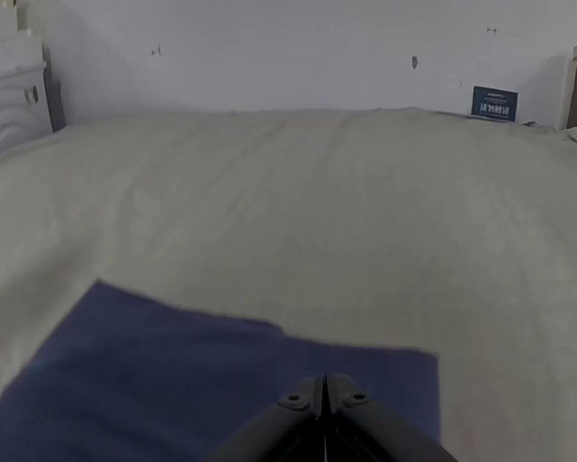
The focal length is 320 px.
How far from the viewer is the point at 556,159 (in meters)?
0.489

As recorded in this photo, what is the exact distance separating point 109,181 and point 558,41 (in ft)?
4.663

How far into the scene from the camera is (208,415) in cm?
15.1

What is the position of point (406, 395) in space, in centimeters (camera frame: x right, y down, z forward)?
(6.2, 9.1, 15.3)

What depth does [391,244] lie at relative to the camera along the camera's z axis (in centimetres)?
28.8

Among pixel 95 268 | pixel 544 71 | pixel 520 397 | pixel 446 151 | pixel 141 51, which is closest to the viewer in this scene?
pixel 520 397

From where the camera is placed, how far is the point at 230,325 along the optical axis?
20.9cm

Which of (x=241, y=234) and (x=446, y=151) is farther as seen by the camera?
(x=446, y=151)

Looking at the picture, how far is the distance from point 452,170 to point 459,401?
38.0 cm

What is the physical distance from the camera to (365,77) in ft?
3.340

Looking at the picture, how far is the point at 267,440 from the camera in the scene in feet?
0.218

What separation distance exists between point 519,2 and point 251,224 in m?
1.212

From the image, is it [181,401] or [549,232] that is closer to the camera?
[181,401]

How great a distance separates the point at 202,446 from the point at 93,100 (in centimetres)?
160.7

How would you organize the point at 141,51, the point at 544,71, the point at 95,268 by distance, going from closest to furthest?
the point at 95,268 < the point at 544,71 < the point at 141,51

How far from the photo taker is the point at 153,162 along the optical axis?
0.536 m

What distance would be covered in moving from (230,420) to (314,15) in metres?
1.164

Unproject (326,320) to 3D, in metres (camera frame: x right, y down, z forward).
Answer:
(0.025, 0.062, 0.215)

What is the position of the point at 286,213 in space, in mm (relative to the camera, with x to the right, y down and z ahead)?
(-2, -18, 348)

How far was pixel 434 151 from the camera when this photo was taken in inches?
20.65

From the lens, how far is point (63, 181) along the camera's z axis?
0.514 meters

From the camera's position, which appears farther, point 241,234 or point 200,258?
point 241,234

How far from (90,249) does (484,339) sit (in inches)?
14.62
